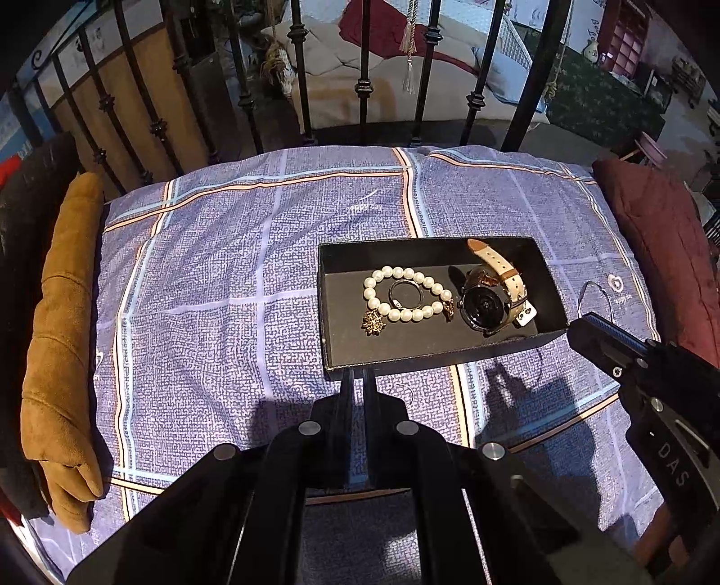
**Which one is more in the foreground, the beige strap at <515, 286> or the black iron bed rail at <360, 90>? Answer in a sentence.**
Between the beige strap at <515, 286> and the black iron bed rail at <360, 90>, the one that comes first in depth is the beige strap.

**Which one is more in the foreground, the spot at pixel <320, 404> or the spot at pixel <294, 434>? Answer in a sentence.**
Between the spot at pixel <320, 404> and the spot at pixel <294, 434>, the one that comes first in depth is the spot at pixel <294, 434>.

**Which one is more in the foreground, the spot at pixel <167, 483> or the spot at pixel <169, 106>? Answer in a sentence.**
Between the spot at pixel <167, 483> and the spot at pixel <169, 106>, the one that comes first in depth is the spot at pixel <167, 483>.

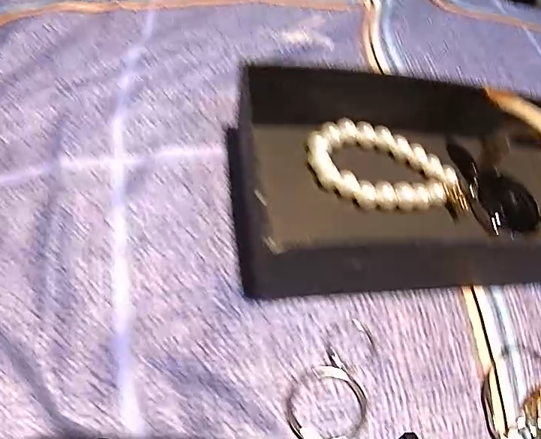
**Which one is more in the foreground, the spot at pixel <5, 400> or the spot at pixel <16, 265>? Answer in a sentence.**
Between the spot at pixel <5, 400> and the spot at pixel <16, 265>, the one that comes first in depth is the spot at pixel <5, 400>.

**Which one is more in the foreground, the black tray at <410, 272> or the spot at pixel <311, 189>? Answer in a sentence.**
Between the black tray at <410, 272> and the spot at pixel <311, 189>, the one that comes first in depth is the black tray at <410, 272>.

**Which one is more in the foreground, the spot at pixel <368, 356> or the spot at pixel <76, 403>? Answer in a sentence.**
Between the spot at pixel <368, 356> and the spot at pixel <76, 403>, the one that comes first in depth is the spot at pixel <76, 403>.

